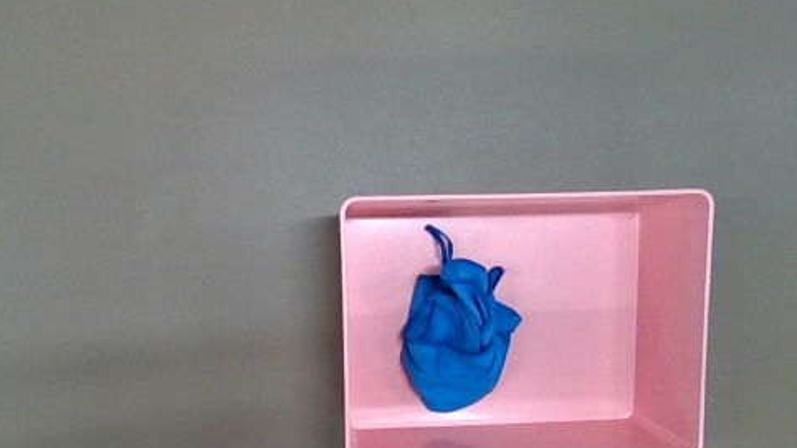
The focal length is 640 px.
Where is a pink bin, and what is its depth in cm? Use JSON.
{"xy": [607, 270], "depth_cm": 64.0}
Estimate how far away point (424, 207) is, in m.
0.59
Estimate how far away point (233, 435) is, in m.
0.66
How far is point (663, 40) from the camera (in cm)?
61.5
